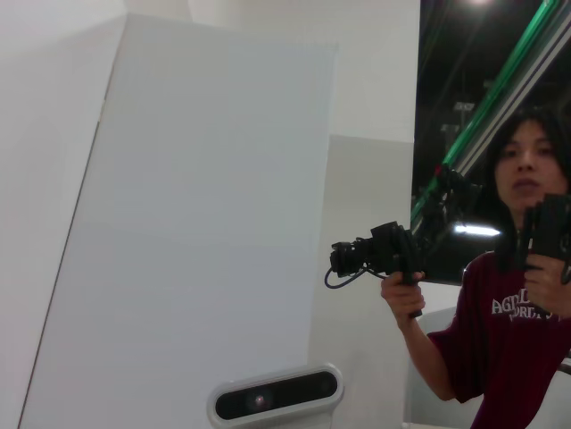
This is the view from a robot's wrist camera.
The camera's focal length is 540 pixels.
Compared with the spot at (246, 280), the spot at (561, 72) is farther from the lens by 360 cm.
From the viewpoint of this photo, the spot at (545, 335) is 101 cm away.
Measured point to point, the spot at (136, 60) and the spot at (500, 174) are 77 cm apart.
The estimated depth of the spot at (136, 60) from the camera is 100 cm.
